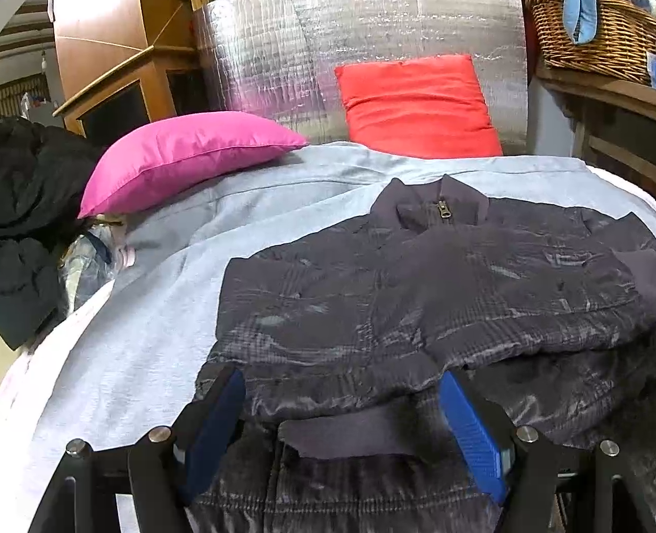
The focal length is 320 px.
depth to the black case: No black case in this image
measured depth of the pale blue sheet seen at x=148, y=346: 29 centimetres
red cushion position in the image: x=419, y=106
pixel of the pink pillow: x=178, y=156
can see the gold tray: Nope
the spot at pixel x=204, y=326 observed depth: 31 centimetres
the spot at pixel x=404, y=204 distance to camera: 40 centimetres
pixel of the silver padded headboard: x=357, y=39
